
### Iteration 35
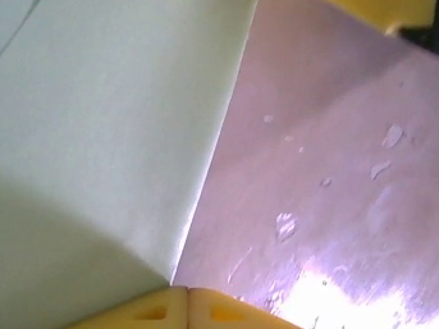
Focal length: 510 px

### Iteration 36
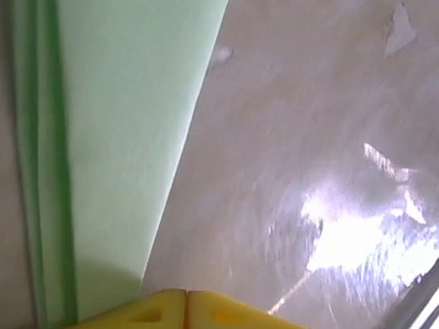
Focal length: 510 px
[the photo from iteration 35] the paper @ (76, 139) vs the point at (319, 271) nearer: paper @ (76, 139)
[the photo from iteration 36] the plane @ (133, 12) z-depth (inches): 2.8
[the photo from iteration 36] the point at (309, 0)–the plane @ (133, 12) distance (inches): 1.7
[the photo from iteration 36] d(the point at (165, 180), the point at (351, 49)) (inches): 2.2
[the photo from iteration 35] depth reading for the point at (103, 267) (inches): 3.2
